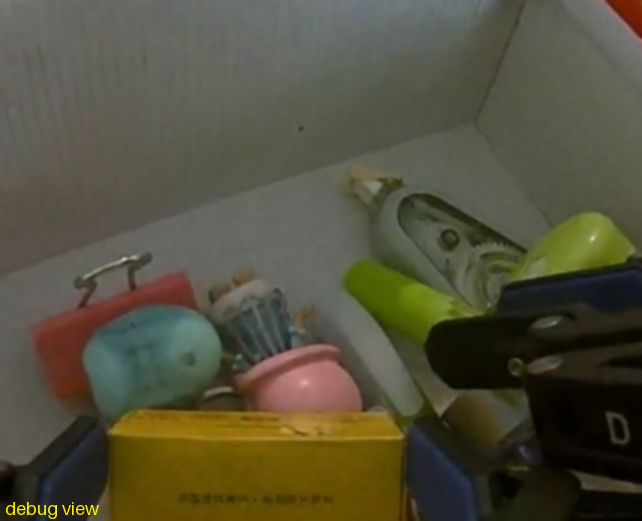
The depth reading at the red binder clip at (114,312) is 7.8in.
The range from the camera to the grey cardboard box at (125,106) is 8.0in.
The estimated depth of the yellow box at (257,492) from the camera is 5.6in.
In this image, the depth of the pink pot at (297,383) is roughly 7.7in.
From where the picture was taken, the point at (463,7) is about 9.5in away.
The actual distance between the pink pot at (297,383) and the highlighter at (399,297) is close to 1.8in.
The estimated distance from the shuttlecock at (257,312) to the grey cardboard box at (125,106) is 2.9in.
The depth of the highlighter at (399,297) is 8.6in.
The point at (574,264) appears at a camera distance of 8.0in.
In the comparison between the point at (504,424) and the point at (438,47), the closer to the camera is the point at (504,424).
